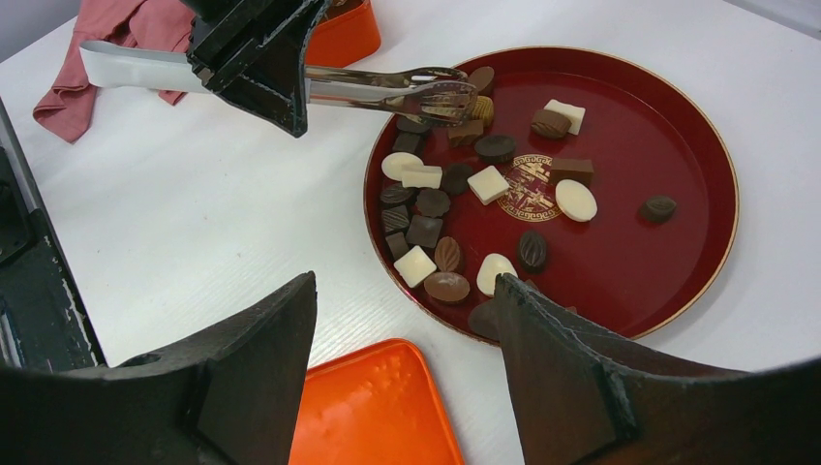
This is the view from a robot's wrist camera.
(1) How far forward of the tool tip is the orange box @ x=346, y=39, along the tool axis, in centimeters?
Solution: Around 37.8 cm
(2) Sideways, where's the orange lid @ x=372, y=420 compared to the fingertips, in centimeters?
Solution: 2.6 cm to the left
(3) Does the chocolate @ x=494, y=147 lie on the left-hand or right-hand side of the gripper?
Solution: Right
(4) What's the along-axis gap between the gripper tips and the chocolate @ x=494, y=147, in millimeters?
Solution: Around 220 mm
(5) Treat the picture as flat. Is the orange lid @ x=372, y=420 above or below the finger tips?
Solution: Below
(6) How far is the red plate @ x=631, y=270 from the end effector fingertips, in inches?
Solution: Around 9.9 in
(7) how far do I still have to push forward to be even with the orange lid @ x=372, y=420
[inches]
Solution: Around 0.3 in
